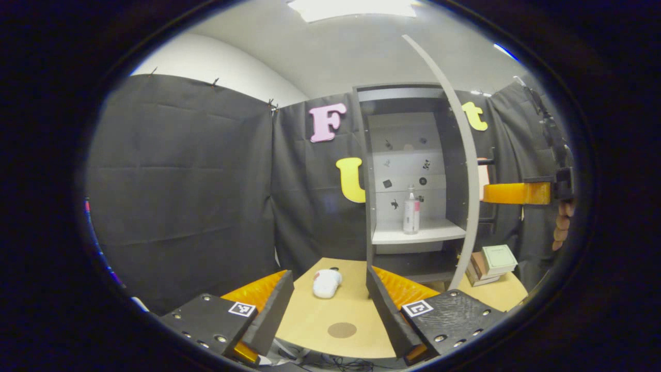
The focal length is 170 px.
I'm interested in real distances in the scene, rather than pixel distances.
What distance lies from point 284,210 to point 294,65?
2.605 metres

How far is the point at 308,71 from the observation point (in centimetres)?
217.0

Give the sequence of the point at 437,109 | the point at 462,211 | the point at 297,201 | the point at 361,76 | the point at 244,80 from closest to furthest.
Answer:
the point at 462,211, the point at 437,109, the point at 297,201, the point at 244,80, the point at 361,76

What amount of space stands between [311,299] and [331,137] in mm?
1126

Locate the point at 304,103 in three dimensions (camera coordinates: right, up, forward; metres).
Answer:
(-0.212, 0.805, 1.196)

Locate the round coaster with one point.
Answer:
(342,329)

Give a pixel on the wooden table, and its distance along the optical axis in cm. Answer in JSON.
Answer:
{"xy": [356, 309], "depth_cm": 51.8}

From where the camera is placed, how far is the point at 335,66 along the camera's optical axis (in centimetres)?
206.3

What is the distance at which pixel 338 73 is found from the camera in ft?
7.378

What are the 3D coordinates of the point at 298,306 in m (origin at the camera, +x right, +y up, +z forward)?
(-0.144, -0.607, 0.560)

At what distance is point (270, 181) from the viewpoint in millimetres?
1215

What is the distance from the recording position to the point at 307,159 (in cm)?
114.7

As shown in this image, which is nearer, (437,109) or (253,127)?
(437,109)

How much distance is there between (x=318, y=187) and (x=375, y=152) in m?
0.468

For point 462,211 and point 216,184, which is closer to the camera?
point 462,211

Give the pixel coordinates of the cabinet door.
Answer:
(472, 170)

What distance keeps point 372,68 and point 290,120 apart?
2073mm

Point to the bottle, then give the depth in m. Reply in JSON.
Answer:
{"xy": [411, 210], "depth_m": 0.559}

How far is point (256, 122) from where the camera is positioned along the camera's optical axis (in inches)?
46.17

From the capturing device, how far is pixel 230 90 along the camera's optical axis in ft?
3.089

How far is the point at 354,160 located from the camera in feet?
3.350

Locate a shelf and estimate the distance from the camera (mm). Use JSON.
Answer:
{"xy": [422, 234], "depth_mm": 542}
